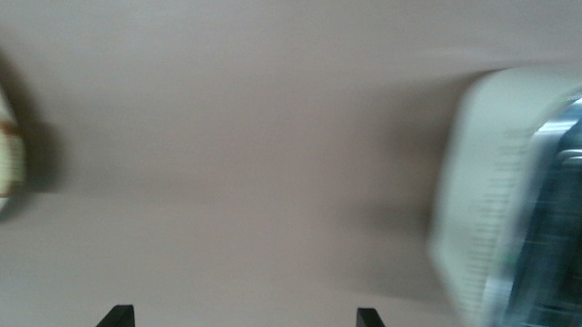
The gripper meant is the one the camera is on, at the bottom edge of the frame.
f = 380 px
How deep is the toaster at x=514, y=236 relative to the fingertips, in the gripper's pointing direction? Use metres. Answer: 0.107 metres
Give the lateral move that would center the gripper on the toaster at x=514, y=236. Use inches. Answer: 7.4 inches right
